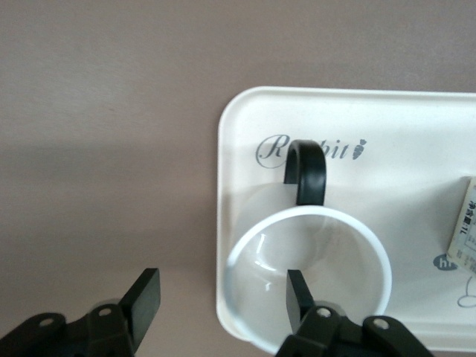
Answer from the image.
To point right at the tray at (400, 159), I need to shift 13.7 centimetres to the right and 7.4 centimetres up.
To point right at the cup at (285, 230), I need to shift 4.8 centimetres to the right and 1.4 centimetres up.
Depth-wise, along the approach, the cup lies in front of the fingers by 7.8 centimetres.
